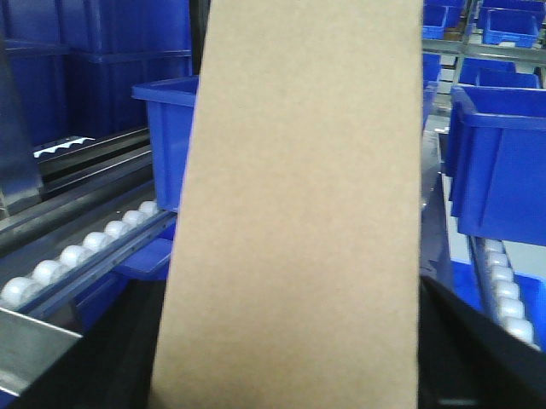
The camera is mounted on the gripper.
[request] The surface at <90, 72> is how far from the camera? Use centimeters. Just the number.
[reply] 82.1
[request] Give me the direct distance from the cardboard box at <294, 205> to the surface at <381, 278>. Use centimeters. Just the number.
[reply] 2.3
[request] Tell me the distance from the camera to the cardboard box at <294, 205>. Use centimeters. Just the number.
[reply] 8.8
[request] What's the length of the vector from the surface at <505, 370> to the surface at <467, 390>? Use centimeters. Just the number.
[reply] 1.1
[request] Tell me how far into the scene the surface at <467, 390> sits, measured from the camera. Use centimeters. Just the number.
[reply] 7.7
